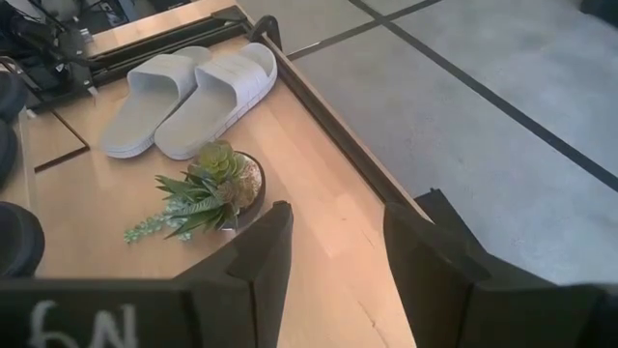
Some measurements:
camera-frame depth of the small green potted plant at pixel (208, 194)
33.7 cm
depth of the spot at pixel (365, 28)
220.2 cm
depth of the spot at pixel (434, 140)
158.5 cm
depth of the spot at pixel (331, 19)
228.9 cm
